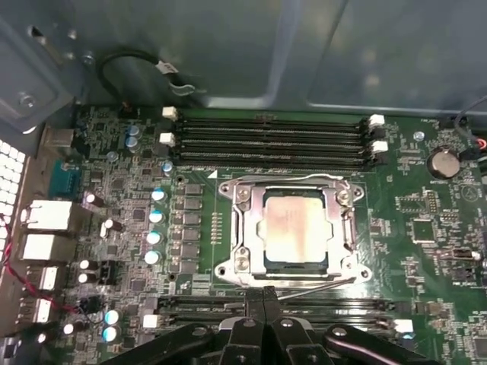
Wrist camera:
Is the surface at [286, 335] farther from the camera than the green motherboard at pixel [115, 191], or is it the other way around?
The green motherboard at pixel [115, 191]

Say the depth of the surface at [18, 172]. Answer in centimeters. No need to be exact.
17 centimeters

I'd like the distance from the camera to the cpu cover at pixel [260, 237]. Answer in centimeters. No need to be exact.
20 centimeters

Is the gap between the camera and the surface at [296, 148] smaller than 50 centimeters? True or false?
True

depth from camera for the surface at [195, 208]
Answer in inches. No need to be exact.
8 inches

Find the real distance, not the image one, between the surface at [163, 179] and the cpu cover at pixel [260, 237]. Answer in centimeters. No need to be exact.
8 centimeters

